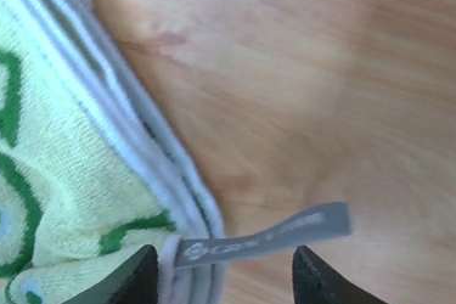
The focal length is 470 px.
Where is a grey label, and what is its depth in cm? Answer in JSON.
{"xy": [325, 220], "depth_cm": 16.0}
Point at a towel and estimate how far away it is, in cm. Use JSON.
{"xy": [22, 128], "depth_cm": 16.0}
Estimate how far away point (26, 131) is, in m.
0.160
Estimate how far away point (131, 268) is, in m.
0.120
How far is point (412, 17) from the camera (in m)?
0.117
